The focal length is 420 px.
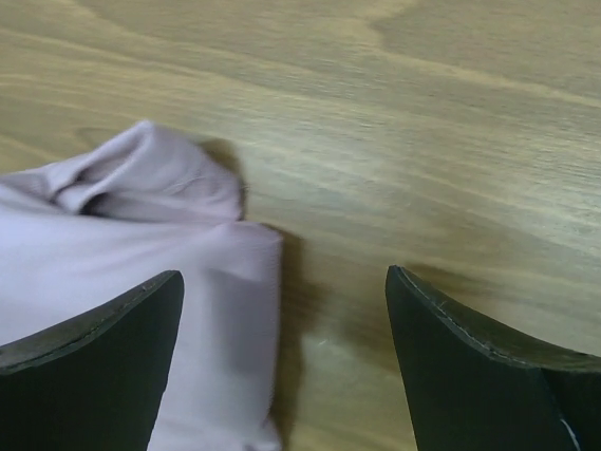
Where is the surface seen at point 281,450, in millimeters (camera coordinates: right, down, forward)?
(-9, 101, 186)

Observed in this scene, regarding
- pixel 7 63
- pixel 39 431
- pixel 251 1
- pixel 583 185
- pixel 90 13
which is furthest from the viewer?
pixel 7 63

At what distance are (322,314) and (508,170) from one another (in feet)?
0.298

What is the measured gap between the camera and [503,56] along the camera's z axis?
0.148m

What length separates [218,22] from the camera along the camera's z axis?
0.183 metres

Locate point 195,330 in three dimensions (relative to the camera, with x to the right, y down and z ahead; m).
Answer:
(-0.041, 0.041, 0.162)

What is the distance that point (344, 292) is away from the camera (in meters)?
0.172

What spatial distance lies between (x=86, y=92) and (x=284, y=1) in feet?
0.368

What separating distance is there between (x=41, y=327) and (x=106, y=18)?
0.152 meters

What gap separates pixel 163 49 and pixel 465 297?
0.171 metres

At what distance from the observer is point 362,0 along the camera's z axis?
0.532 feet

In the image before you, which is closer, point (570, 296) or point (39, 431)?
point (39, 431)

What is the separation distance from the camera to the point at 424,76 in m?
0.157

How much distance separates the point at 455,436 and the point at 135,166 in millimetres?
149

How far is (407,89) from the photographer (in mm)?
159

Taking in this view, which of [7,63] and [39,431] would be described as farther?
[7,63]

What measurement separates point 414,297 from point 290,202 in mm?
77

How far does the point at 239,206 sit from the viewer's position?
7.29 inches

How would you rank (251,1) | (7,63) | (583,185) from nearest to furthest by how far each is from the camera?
(583,185) → (251,1) → (7,63)

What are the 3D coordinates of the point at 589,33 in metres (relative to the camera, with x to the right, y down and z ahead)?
(0.097, -0.064, 0.139)

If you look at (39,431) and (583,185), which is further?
(583,185)

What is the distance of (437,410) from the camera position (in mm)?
98

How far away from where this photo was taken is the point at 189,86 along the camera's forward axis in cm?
19.0
